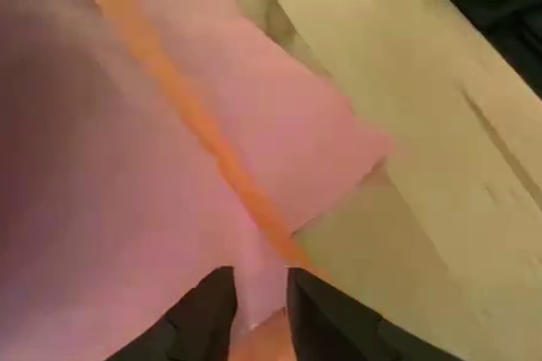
1. What's the spacing between the jaw tips and the pink sheet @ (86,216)?
Options: 6.3 cm | 3.3 cm | 12.2 cm | 23.5 cm
6.3 cm
